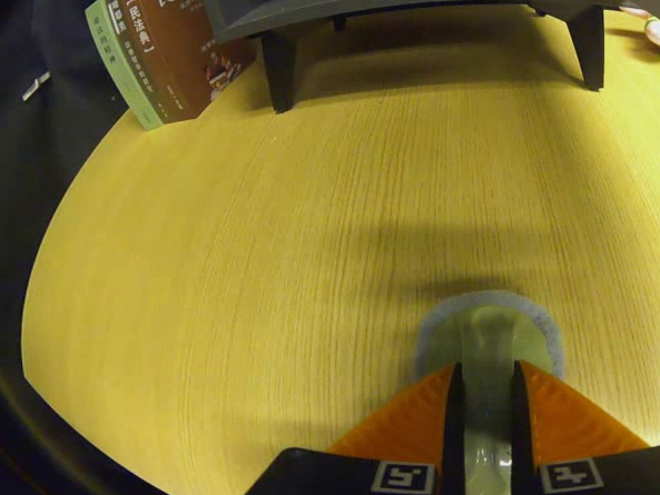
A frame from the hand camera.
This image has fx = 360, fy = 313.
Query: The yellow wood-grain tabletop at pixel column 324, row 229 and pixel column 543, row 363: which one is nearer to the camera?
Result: Pixel column 543, row 363.
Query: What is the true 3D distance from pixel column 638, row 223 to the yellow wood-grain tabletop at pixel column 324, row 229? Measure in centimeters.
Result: About 21.9cm.
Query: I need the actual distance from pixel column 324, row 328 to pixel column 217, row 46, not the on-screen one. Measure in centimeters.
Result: About 46.7cm.
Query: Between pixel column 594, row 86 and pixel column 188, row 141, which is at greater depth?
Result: Pixel column 188, row 141.
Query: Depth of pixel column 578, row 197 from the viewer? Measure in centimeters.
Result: About 20.2cm.
